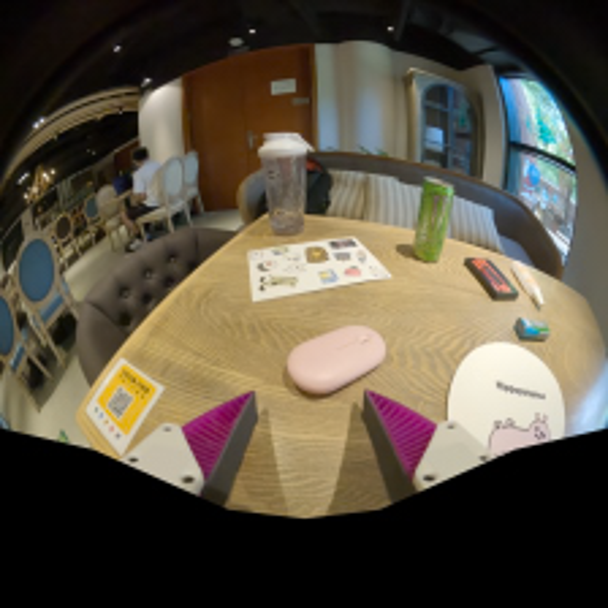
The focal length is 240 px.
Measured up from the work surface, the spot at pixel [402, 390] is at 0.0 cm.
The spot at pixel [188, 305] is 0.0 cm above the work surface.
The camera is 20.3 cm above the work surface.
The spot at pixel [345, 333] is 1.9 cm above the work surface.
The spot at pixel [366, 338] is 1.8 cm above the work surface.
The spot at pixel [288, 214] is 4.8 cm above the work surface.
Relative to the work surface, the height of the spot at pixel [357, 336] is 1.8 cm.
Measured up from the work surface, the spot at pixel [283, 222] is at 3.3 cm.
